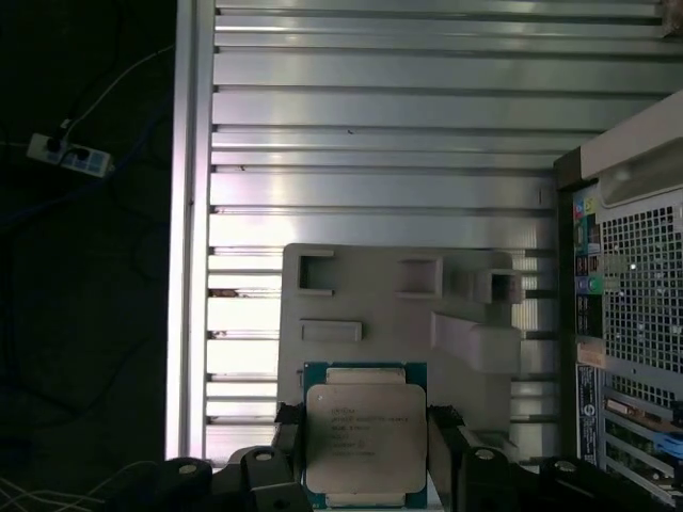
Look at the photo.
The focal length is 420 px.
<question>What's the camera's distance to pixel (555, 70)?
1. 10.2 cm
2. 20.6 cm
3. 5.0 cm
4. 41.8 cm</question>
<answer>4</answer>
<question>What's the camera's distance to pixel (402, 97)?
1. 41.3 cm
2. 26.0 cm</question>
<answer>1</answer>
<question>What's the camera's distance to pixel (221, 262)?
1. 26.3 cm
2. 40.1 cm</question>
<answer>2</answer>
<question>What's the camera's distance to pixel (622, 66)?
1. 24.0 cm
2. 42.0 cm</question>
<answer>2</answer>
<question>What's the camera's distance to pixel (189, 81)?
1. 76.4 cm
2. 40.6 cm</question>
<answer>2</answer>
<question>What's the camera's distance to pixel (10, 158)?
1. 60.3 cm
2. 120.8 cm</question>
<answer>2</answer>
